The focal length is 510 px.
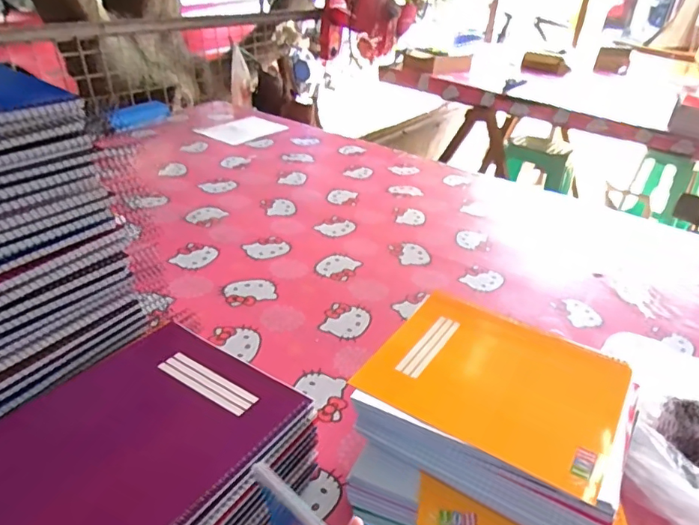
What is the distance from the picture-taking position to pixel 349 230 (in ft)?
3.385

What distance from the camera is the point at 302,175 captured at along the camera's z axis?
126.5cm

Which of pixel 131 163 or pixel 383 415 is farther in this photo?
pixel 131 163

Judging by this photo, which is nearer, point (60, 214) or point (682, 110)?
point (60, 214)

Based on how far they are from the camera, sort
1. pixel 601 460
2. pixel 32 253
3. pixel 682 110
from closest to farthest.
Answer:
pixel 601 460 → pixel 32 253 → pixel 682 110

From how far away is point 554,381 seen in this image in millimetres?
518

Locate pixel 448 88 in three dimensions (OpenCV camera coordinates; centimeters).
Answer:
(45.9, -79.3, 235.4)

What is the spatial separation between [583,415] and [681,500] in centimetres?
15.2

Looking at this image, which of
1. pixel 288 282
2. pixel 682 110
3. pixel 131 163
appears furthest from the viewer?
pixel 682 110

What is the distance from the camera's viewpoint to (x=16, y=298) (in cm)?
48.3

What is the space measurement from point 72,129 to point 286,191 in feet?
2.249

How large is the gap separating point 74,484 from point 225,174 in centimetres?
79.1

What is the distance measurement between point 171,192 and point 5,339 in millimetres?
688

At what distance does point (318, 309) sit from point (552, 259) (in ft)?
1.580

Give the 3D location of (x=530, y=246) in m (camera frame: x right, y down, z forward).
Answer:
(0.368, -0.033, 1.003)

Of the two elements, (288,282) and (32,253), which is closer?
(32,253)

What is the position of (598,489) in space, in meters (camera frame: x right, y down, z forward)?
(0.212, 0.193, 0.398)

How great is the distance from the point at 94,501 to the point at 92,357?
0.208 meters

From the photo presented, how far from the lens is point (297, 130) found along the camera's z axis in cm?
153.4

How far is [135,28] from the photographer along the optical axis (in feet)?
4.776

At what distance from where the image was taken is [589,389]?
0.503 m

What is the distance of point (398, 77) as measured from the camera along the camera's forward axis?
2.409 metres

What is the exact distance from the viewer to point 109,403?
22.85 inches
